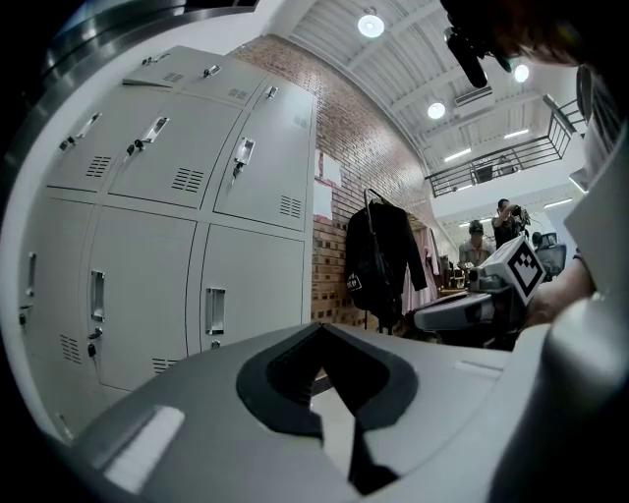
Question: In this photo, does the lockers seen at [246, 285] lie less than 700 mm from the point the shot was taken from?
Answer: Yes.

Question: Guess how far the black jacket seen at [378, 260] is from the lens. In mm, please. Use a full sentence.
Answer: Looking through the camera, the black jacket seen at [378, 260] is about 811 mm away.

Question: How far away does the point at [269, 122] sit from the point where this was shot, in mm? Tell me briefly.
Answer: The camera depth at the point at [269, 122] is 440 mm.

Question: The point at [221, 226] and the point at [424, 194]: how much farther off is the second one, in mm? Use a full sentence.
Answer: The depth offset of the point at [424, 194] relative to the point at [221, 226] is 2882 mm.

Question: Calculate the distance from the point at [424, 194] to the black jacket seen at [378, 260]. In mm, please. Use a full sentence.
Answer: The real-world distance between the point at [424, 194] and the black jacket seen at [378, 260] is approximately 3735 mm.

